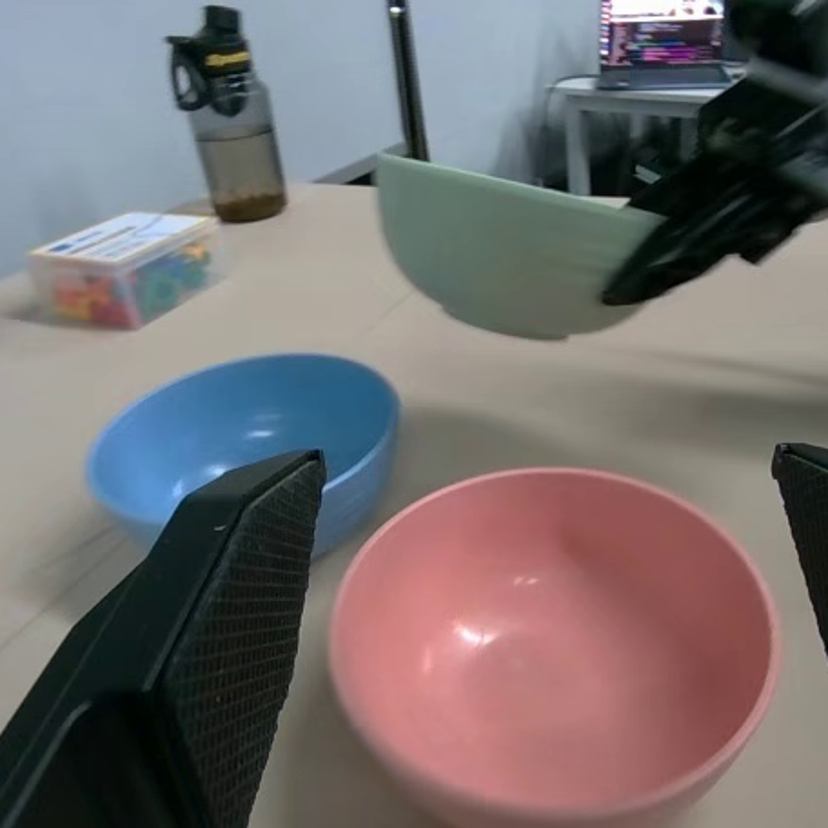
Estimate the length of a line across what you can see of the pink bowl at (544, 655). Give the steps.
Real span ≈ 12.9 cm
Edge pixels: (331, 655), (778, 655)
Span in the image = 778 - 331 = 447 px
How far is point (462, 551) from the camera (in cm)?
27.5
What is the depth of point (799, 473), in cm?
9.5
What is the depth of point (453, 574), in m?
0.273
